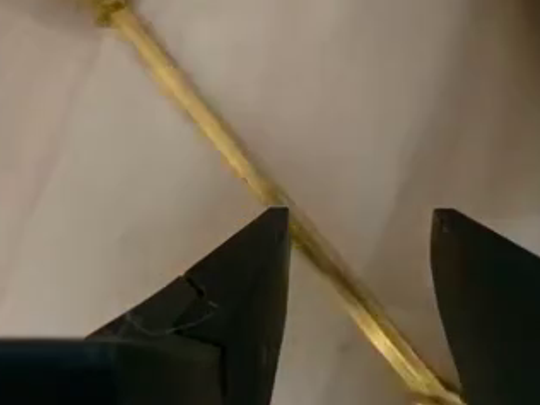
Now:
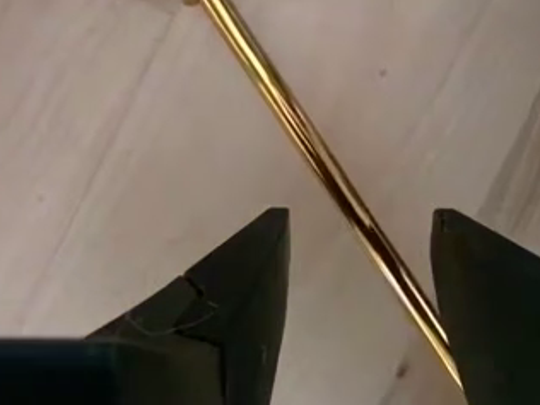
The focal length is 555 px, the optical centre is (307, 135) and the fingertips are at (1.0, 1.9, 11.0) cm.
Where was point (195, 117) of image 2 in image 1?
[124, 130]
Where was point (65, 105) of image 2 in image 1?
[8, 132]
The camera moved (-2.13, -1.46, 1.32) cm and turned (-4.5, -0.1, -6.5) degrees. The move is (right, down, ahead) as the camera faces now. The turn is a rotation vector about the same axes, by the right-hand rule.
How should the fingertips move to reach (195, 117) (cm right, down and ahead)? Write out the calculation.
In image 1: (124, 130)
Lens distortion: small
With the camera's turn undone = (124, 130) rotated by (4.5, 0.1, 6.5) degrees = (128, 66)
Disparity in x = 128 - 195 = -67 px
Pixels from centre = 128 - 307 = -179 px
Depth = (focal length · move right - pixels from centre · move ahead) / disparity = (555 · (-2.13) - (-179) · 1.32) / (-67) = (-1182.15 - (-236.28)) / (-67) = -945.87 / (-67) = 14.1 cm
Right of the camera = (x - centre x) · depth / focal length = (195 - 307) · 14.1 / 555 = -2.8 cm
Down from the camera = (y - centre y) · depth / focal length = (117 - 135) · 14.1 / 555 = -0.5 cm
Offset = (right, down, depth) - fingertips = (-2.8, -0.5, 14.1) - (1.0, 1.9, 11.0) = (-3.8, -2.4, 3.1) cm
Between the fingers? no
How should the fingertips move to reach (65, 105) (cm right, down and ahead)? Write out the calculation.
In image 1: (8, 132)
Lens distortion: small
With the camera's turn undone = (8, 132) rotated by (4.5, 0.1, 6.5) degrees = (12, 54)
Disparity in x = 12 - 65 = -53 px
Pixels from centre = 12 - 307 = -295 px
Depth = (focal length · move right - pixels from centre · move ahead) / disparity = (555 · (-2.13) - (-295) · 1.32) / (-53) = (-1182.15 - (-389.4)) / (-53) = -792.75 / (-53) = 15.0 cm
Right of the camera = (x - centre x) · depth / focal length = (65 - 307) · 15.0 / 555 = -6.5 cm
Down from the camera = (y - centre y) · depth / focal length = (105 - 135) · 15.0 / 555 = -0.8 cm
Offset = (right, down, depth) - fingertips = (-6.5, -0.8, 15.0) - (1.0, 1.9, 11.0) = (-7.5, -2.7, 4.0) cm
Between the fingers? no
